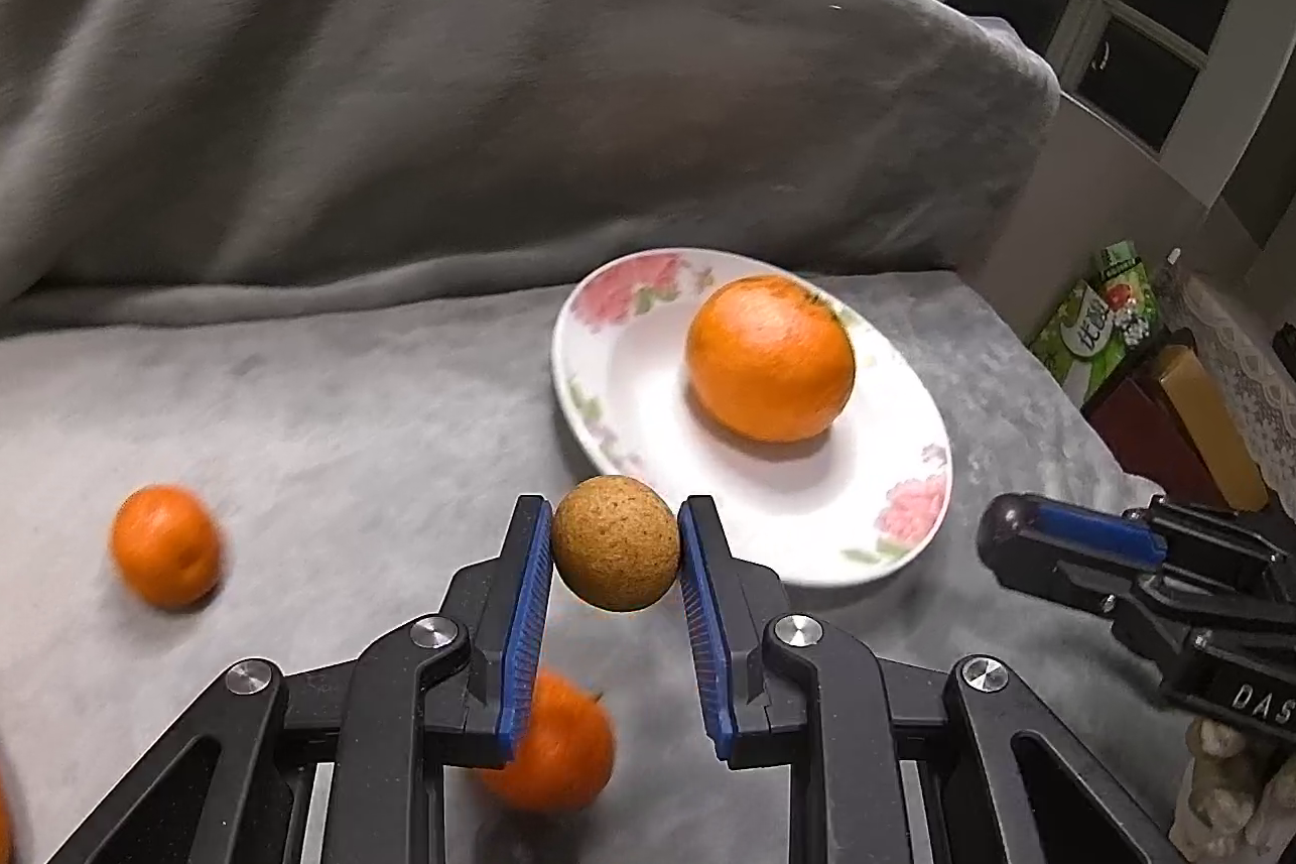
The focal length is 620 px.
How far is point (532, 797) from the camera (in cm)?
11.9
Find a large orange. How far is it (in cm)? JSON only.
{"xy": [770, 360], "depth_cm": 22.4}
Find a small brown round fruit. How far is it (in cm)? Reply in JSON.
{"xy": [614, 532], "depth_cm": 10.7}
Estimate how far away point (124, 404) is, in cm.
18.2
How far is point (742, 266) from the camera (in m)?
0.307
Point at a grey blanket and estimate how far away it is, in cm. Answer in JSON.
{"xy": [334, 50], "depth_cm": 19.2}
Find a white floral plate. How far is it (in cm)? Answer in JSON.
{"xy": [849, 505], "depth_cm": 23.5}
